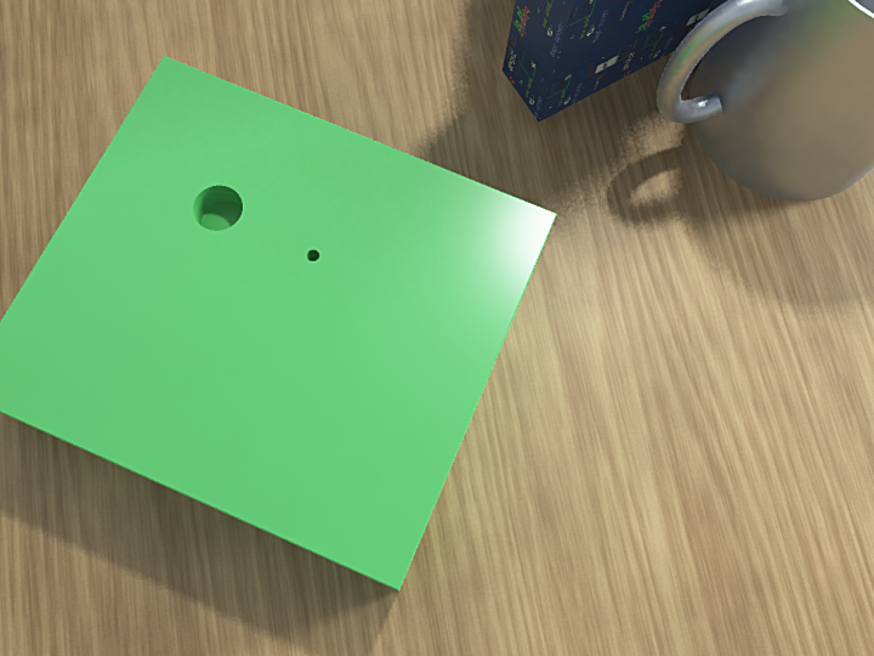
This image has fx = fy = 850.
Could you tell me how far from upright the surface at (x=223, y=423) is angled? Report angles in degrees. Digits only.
90
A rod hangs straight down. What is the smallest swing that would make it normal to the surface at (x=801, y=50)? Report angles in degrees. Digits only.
89
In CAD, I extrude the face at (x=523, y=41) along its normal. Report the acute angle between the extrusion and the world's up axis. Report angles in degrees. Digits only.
90
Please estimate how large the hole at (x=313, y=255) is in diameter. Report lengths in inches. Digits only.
0.2
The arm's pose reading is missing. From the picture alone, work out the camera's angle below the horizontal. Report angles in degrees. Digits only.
73
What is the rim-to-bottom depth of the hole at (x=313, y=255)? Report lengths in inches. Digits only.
0.4
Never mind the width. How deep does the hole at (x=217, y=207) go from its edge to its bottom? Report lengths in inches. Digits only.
0.6
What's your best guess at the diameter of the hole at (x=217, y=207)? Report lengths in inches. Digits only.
0.8
